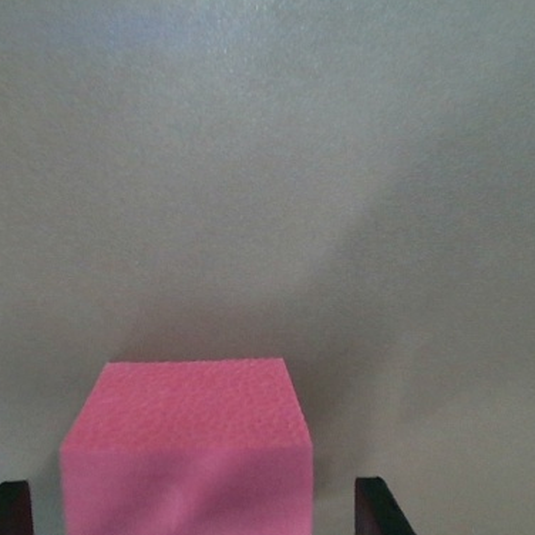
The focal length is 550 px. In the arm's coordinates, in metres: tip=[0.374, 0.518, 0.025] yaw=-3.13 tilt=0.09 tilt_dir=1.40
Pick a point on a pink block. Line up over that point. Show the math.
Pink block: pixel (188, 454)
Spot straight below the gripper: (194, 485)
Error right in the picture ≈ 0.002 m
Error up in the picture ≈ 0.029 m
Picture right, in the arm's axes = (cos(yaw), sin(yaw)) = (cos(-3.13), sin(-3.13)) = (-1.000, -0.012)
Picture up, in the arm's axes = (-sin(yaw), cos(yaw)) = (0.012, -1.000)
Move = error right × picture right + error up × picture up = 0.002 × (-1.000, -0.012) + 0.029 × (0.012, -1.000) = (-0.002, -0.029) m
Goal = tip + move = (0.374, 0.518) + (-0.002, -0.029) = (0.372, 0.489) m
Length of the move = √((-0.002)² + (-0.029)²) = 0.029 m
Lined up to begin with (within 0.02 m)? 0.029 ≥ 0.02, so no
